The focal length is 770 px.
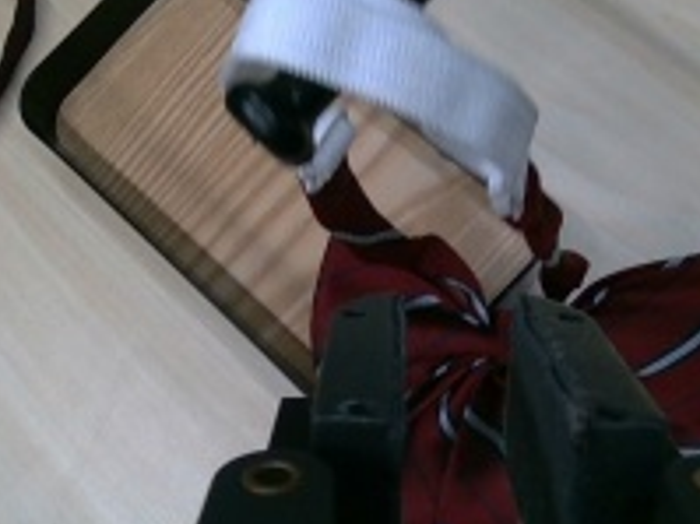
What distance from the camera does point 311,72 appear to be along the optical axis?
0.302 feet

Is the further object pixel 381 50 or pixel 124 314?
pixel 124 314

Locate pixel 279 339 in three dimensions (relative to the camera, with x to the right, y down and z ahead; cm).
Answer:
(-2.5, 2.8, 27.9)

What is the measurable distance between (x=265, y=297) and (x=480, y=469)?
0.099m

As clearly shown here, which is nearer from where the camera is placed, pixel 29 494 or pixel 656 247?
pixel 656 247

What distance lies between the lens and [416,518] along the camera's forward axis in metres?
0.255

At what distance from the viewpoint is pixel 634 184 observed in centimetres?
27.7

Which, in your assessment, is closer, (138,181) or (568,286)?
(568,286)

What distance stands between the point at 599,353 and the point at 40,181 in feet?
0.975

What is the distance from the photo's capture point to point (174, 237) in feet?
0.986

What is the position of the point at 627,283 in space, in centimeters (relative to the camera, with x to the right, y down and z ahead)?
(8.5, 0.7, 23.1)

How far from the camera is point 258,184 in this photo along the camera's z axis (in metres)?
0.297

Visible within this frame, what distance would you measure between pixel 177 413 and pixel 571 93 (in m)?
0.193

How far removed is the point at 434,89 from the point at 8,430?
27.1 cm

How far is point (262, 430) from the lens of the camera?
282 millimetres

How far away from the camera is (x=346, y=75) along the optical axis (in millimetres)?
92

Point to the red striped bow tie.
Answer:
(670, 342)

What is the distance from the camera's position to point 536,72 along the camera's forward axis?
0.970ft
